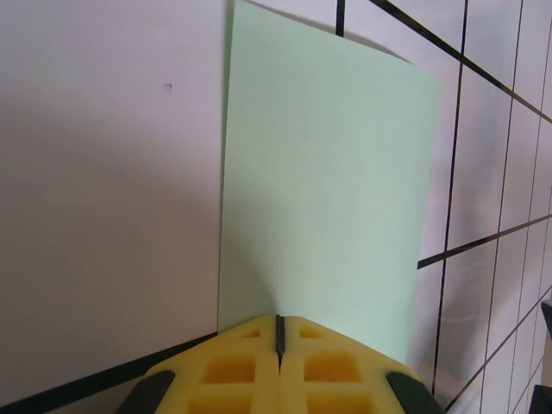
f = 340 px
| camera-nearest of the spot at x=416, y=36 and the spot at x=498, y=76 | The spot at x=416, y=36. |
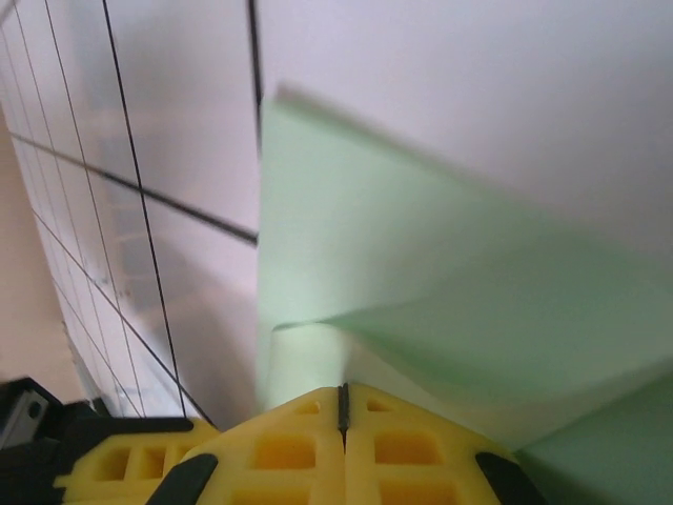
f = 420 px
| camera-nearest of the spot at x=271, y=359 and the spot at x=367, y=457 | The spot at x=367, y=457. |
